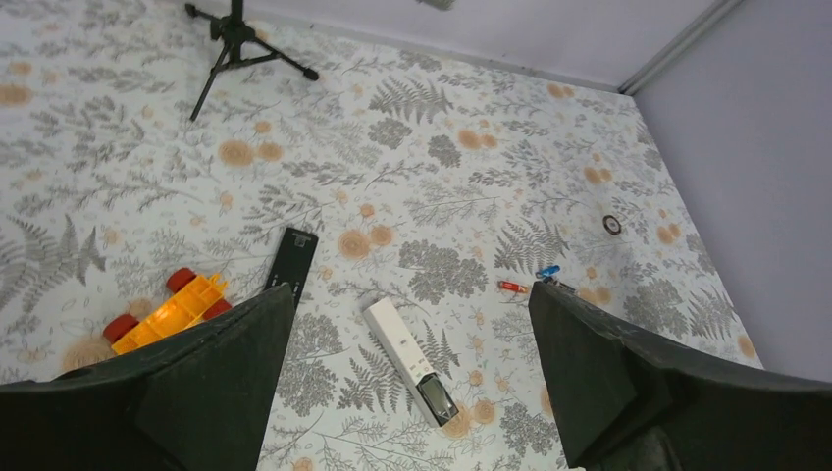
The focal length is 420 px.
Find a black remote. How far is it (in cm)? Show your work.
Position in the image: (298, 242)
Opposite edges: (273, 261), (308, 272)
Size in pixels = sqrt((308 - 273)^2 + (272 - 261)^2) = 37 px
Actual size: about 4.0 cm
Depth = focal length * actual size / size in pixels = 420 * 4.0 / 37 = 45.4 cm
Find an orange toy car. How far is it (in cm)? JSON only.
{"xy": [197, 303], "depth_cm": 40.5}
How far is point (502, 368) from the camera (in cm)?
53.6
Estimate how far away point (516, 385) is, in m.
0.534
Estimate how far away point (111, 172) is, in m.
0.447
